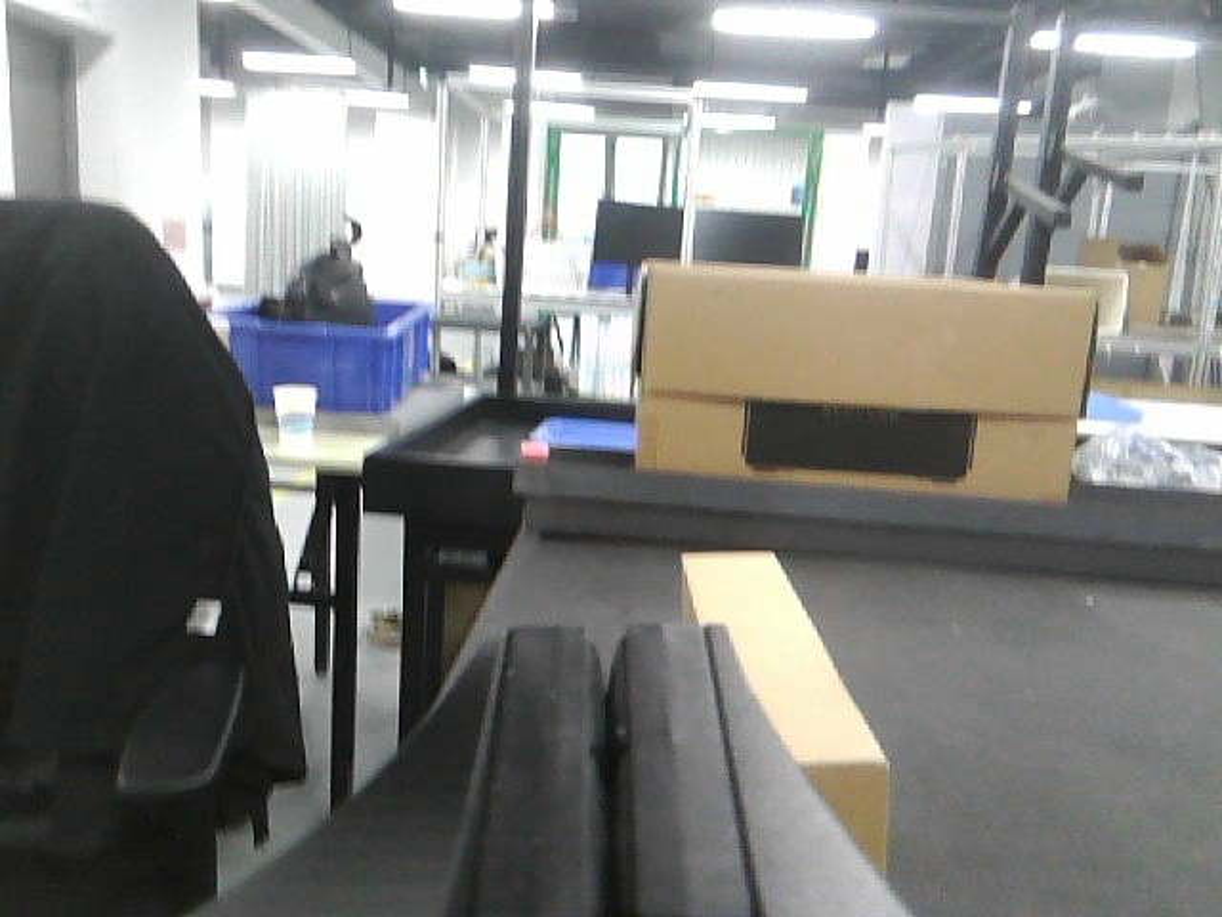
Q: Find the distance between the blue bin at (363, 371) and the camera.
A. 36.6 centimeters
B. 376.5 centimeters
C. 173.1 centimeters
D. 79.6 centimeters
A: C. 173.1 centimeters
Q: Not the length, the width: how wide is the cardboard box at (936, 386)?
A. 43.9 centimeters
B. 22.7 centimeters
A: B. 22.7 centimeters
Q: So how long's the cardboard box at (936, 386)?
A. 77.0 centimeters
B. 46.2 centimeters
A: B. 46.2 centimeters
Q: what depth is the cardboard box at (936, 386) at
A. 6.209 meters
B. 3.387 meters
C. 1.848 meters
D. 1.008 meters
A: D. 1.008 meters
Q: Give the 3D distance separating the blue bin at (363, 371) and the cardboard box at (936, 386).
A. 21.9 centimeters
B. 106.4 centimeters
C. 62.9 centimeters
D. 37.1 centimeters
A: B. 106.4 centimeters
